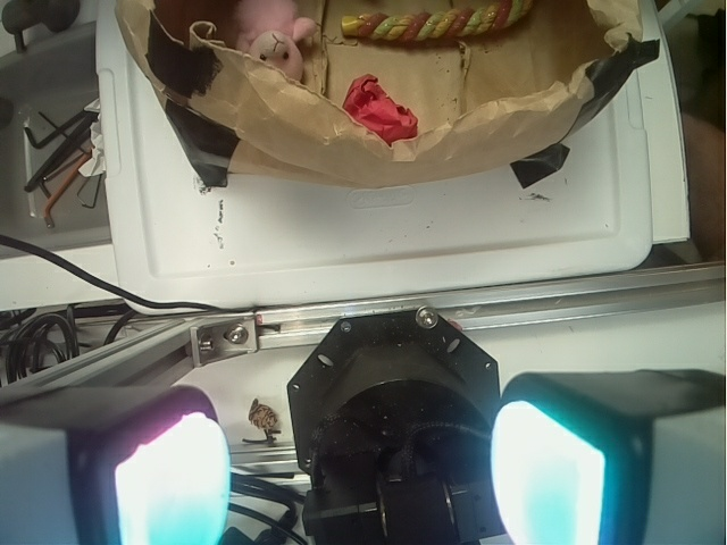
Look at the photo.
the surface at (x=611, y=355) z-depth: 30.1 cm
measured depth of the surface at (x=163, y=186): 29.3 cm
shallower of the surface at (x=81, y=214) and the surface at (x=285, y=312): the surface at (x=285, y=312)
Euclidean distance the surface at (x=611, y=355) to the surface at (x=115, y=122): 45.2 cm
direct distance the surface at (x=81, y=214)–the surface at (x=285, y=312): 23.6 cm
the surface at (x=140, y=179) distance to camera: 29.3 cm
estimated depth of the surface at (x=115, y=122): 29.1 cm
